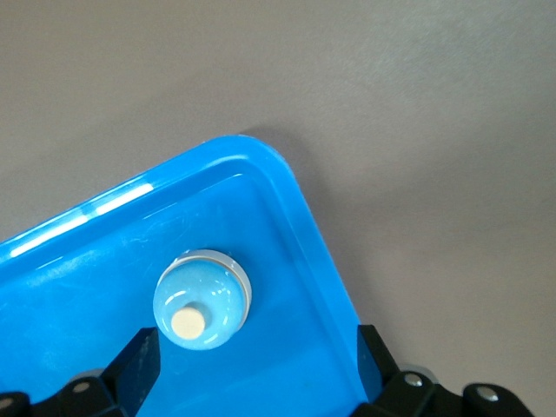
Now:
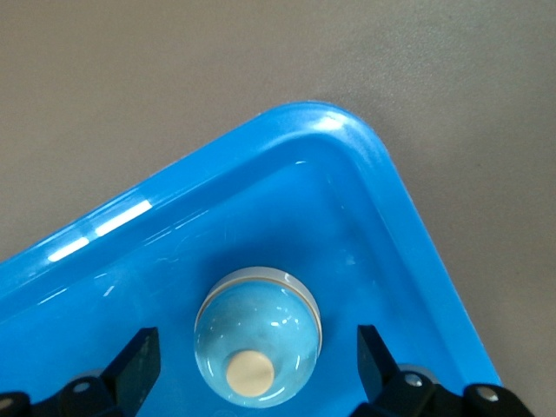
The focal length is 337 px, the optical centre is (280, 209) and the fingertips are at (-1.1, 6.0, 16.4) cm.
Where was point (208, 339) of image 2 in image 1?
[163, 299]
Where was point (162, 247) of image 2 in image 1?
[136, 230]
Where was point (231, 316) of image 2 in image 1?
[179, 284]
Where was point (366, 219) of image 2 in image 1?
[282, 224]
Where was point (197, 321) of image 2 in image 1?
[158, 286]
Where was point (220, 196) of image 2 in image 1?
[180, 196]
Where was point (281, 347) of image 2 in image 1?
[212, 307]
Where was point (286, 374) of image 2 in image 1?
[215, 327]
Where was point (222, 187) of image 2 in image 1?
[180, 190]
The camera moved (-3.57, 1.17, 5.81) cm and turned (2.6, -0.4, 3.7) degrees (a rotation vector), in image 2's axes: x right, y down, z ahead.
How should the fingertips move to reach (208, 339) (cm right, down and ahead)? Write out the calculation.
Match in image 1: (163, 299)
Lens distortion: small
Corrected for the turn = (163, 299) rotated by (-2.6, 0.4, -3.7) degrees = (171, 323)
Disparity in x = 171 - 208 = -37 px
Pixels from centre = 171 - 280 = -109 px
Depth = (focal length * move right - pixels from centre * move ahead) / disparity = (337 * (-3.57) - (-109) * 5.81) / (-37) = (-1203.09 - (-633.29)) / (-37) = -569.8 / (-37) = 15.4 cm
Right of the camera = (x - centre x) * depth / focal length = (208 - 280) * 15.4 / 337 = -3.3 cm
Down from the camera = (y - centre y) * depth / focal length = (339 - 209) * 15.4 / 337 = 5.9 cm
Offset = (right, down, depth) - fingertips = (-3.3, 5.9, 15.4) - (-1.1, 6.0, 16.4) = (-2.2, -0.1, -1.0) cm
Would closing now pinch that exact spot? maybe
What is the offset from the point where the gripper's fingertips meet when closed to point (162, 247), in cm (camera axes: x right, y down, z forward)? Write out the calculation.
Match in image 1: (136, 230)
Lens distortion: small
Corrected for the turn = (136, 230) rotated by (-2.6, 0.4, -3.7) degrees = (140, 255)
Disparity in x = 140 - 162 = -22 px
Pixels from centre = 140 - 280 = -140 px
Depth = (focal length * move right - pixels from centre * move ahead) / disparity = (337 * (-3.57) - (-140) * 5.81) / (-22) = (-1203.09 - (-813.4)) / (-22) = -389.69 / (-22) = 17.7 cm
Right of the camera = (x - centre x) * depth / focal length = (162 - 280) * 17.7 / 337 = -6.2 cm
Down from the camera = (y - centre y) * depth / focal length = (247 - 209) * 17.7 / 337 = 2.0 cm
Offset = (right, down, depth) - fingertips = (-6.2, 2.0, 17.7) - (-1.1, 6.0, 16.4) = (-5.1, -4.0, 1.3) cm
Would closing now pinch that exact spot? no
